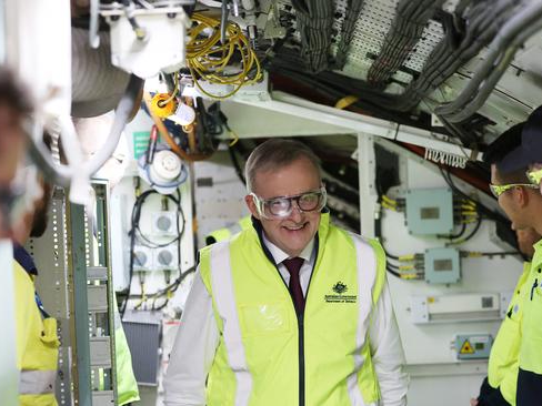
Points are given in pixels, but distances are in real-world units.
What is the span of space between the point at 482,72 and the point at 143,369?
4092 mm

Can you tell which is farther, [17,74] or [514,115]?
[514,115]

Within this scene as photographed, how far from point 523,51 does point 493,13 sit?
0.46 m

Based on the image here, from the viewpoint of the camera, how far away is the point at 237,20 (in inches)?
110

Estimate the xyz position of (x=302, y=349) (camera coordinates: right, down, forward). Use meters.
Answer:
(0.11, 0.52, 2.58)

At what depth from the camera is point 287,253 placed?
277cm

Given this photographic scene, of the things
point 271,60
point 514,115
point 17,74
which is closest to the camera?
point 17,74

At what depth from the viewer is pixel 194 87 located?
388cm

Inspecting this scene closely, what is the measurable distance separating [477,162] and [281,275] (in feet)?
6.51

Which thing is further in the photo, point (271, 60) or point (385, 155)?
point (385, 155)

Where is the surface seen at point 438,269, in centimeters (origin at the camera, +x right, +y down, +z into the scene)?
(105, 42, 459)

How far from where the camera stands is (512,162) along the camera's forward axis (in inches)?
94.6

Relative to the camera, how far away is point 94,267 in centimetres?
306

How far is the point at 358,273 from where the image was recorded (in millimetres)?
2754

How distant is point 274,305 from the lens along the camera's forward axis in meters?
2.65

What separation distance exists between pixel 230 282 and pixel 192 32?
36.3 inches

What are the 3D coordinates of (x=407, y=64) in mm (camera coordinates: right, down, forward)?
(632, -642, 3379)

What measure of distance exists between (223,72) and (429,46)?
1150 millimetres

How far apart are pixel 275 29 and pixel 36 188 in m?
1.94

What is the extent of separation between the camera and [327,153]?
625cm

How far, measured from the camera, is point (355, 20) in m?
2.88

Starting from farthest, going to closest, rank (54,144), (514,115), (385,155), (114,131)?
(385,155), (514,115), (54,144), (114,131)

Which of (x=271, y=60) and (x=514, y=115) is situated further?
(x=271, y=60)
